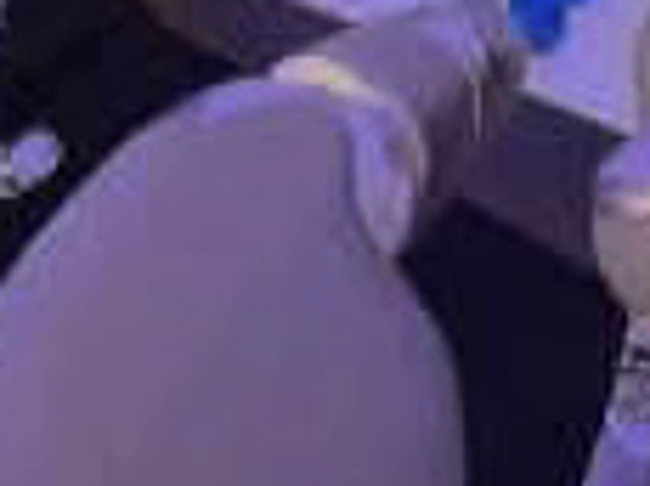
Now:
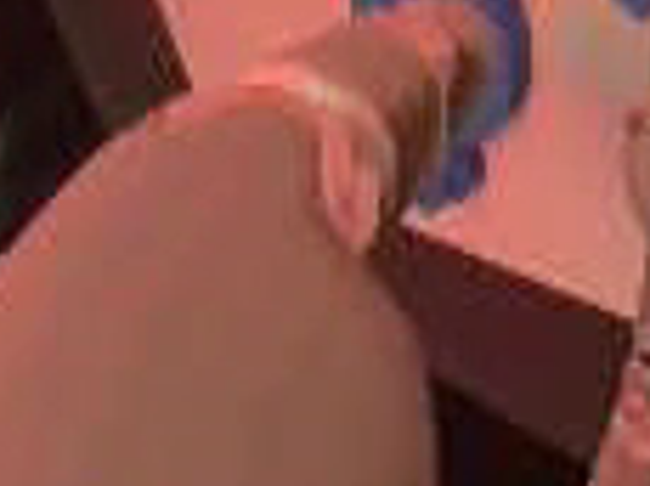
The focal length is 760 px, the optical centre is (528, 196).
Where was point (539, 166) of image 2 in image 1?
[621, 34]
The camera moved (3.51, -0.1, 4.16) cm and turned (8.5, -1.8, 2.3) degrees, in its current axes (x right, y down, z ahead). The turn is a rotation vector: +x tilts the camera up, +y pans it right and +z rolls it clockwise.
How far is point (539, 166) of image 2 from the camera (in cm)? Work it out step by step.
In image 1: (621, 34)
Lens distortion: too large to triangulate
Depth by eye ≈ 21.7 cm
